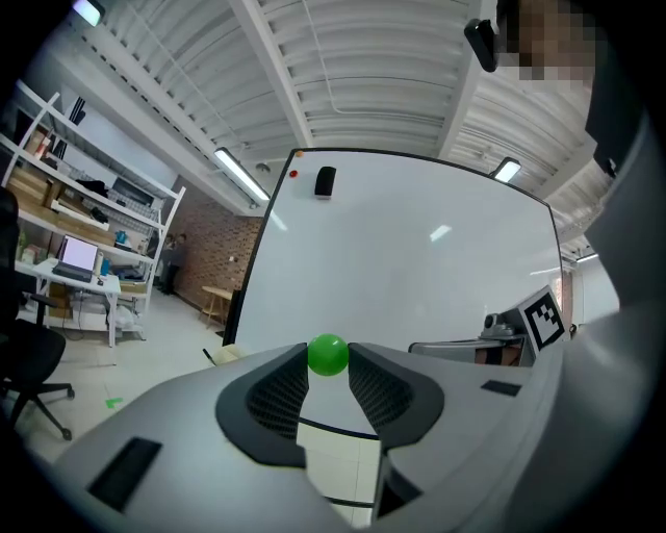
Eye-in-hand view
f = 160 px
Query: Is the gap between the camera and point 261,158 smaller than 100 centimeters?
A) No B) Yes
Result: A)
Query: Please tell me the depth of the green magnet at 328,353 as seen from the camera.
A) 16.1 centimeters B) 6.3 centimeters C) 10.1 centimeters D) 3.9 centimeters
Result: C)
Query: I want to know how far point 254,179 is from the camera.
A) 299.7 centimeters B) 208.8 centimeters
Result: B)
